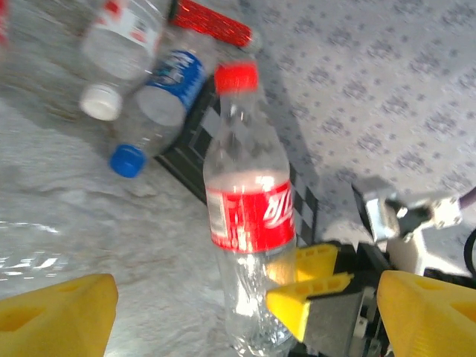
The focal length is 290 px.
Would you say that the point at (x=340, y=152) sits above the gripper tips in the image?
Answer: Yes.
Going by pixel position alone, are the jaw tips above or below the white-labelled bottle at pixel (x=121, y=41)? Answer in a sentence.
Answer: In the image, the jaw tips are below the white-labelled bottle at pixel (x=121, y=41).
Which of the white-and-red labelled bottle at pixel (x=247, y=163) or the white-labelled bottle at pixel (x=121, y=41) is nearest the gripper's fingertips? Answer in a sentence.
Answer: The answer is the white-and-red labelled bottle.
